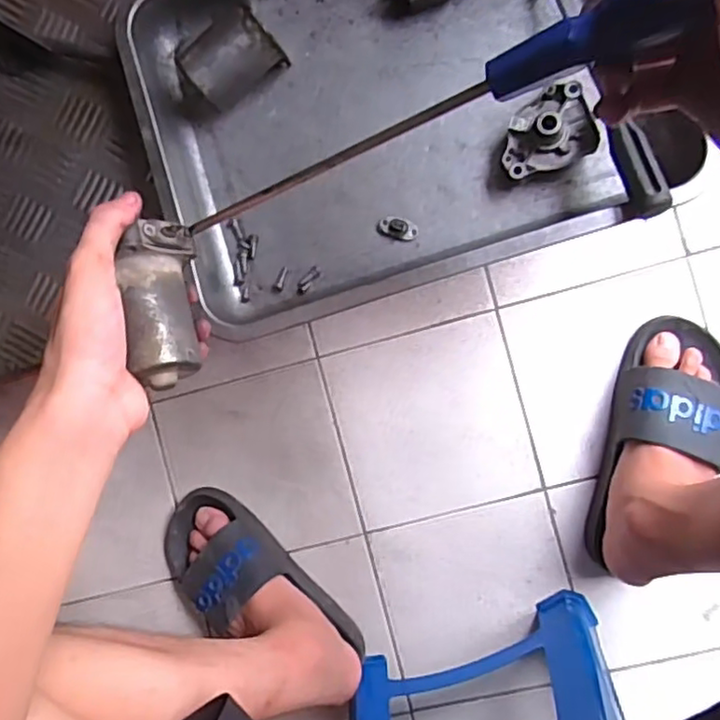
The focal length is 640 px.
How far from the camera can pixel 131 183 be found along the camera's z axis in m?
0.54

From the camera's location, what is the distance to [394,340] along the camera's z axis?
27.64 inches

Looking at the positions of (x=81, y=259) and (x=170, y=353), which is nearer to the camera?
(x=81, y=259)

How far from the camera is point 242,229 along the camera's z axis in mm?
522

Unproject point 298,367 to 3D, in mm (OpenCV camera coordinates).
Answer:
(-68, 9, 711)

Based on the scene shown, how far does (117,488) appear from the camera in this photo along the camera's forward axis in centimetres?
74.1

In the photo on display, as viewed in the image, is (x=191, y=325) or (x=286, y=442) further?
(x=286, y=442)

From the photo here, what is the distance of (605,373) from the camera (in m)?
0.68

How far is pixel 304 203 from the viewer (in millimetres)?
525

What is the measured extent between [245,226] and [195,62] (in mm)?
126

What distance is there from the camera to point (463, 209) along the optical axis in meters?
0.50

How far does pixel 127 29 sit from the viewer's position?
497 mm

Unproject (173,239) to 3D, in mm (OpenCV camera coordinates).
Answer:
(-111, -72, 382)

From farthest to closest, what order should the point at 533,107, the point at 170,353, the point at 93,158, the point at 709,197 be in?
the point at 709,197, the point at 93,158, the point at 533,107, the point at 170,353

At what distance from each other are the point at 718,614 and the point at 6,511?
2.201ft

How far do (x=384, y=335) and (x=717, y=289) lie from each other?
0.38m

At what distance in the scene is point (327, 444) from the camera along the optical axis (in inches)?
28.01

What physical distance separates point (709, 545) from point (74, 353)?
469 mm

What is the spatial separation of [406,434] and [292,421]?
5.00 inches

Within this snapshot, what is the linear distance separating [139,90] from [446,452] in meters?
0.45

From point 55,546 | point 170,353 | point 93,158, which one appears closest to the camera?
point 55,546

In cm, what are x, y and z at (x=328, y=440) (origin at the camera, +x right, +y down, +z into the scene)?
(-3.5, 8.9, 71.1)

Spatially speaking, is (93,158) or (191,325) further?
(93,158)
